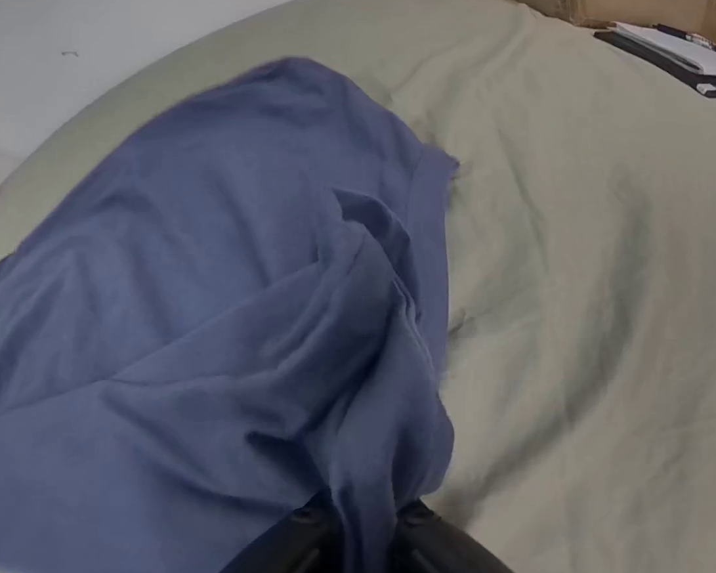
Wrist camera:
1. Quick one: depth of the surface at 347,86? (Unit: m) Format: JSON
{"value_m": 0.262}
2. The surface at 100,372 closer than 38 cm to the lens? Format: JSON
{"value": true}
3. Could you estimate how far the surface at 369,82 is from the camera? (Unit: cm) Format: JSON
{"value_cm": 30.1}
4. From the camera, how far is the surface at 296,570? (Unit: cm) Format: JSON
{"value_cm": 5.8}
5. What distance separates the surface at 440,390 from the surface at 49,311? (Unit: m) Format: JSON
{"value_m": 0.302}
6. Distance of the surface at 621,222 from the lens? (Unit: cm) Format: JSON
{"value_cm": 16.3}
